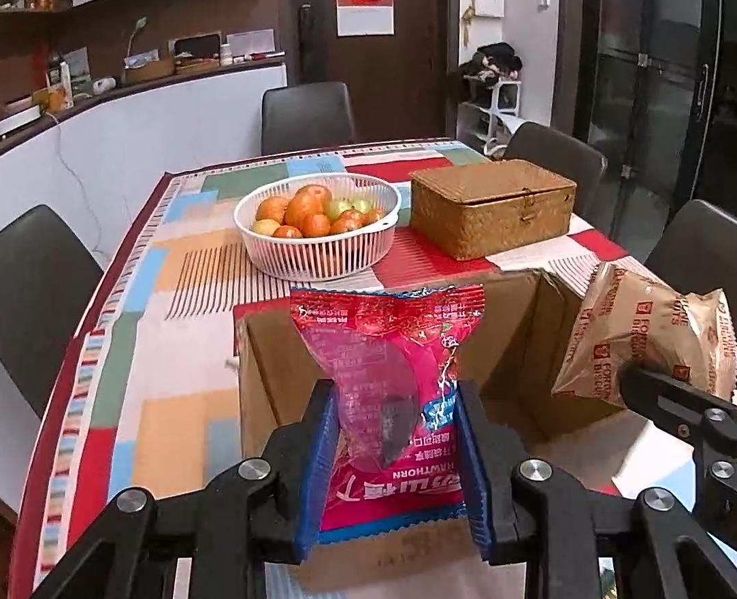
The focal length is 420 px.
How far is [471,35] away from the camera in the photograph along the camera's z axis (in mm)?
2003

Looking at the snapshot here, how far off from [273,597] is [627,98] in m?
1.958

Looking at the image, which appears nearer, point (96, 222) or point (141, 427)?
point (141, 427)

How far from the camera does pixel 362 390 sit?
0.106 m

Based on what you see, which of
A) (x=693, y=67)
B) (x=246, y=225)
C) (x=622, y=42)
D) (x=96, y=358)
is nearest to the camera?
(x=96, y=358)

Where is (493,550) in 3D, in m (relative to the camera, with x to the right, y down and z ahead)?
(0.021, 0.044, 0.061)

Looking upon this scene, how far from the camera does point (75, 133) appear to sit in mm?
1257

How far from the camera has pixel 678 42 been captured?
100.3 centimetres

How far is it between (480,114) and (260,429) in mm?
2280

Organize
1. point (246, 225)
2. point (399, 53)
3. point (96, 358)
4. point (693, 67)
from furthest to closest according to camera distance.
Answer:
point (399, 53)
point (693, 67)
point (246, 225)
point (96, 358)

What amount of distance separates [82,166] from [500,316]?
1.686 m

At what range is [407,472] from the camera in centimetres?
10.1

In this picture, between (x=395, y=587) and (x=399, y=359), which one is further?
(x=395, y=587)

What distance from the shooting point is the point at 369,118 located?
2.372m

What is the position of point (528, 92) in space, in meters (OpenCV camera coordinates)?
(0.847, -1.112, 1.930)

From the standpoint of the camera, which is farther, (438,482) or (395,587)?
(395,587)

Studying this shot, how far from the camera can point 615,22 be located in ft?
4.205

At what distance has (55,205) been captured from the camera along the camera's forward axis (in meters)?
1.121

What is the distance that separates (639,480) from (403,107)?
246.9 cm

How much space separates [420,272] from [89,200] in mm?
1485

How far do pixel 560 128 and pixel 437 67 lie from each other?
876 mm

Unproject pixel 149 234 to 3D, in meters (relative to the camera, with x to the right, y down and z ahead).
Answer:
(-0.436, -0.125, 0.742)

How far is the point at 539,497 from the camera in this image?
0.218ft
